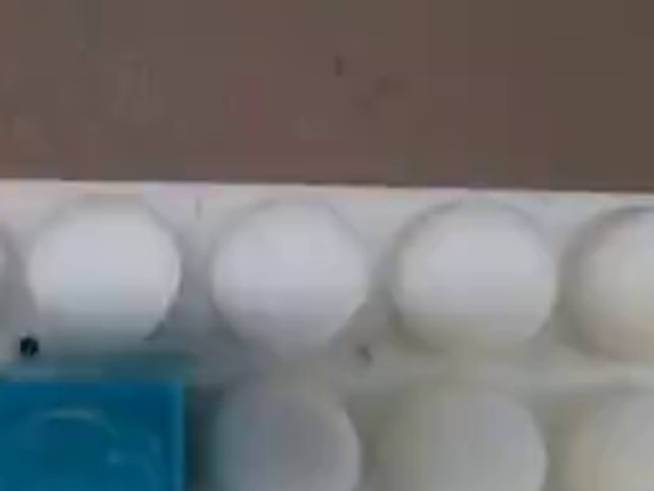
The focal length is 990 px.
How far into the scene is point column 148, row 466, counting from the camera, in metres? Approximately 0.123 m.
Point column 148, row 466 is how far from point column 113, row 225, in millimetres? Around 54 mm.
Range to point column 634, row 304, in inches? Point column 634, row 304 sits about 7.0 in away.
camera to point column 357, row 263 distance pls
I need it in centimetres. I'd estimate 17.1 cm.
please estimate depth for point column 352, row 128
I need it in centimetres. Somewhere near 20.5 cm.
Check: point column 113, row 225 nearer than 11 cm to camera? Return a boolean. False
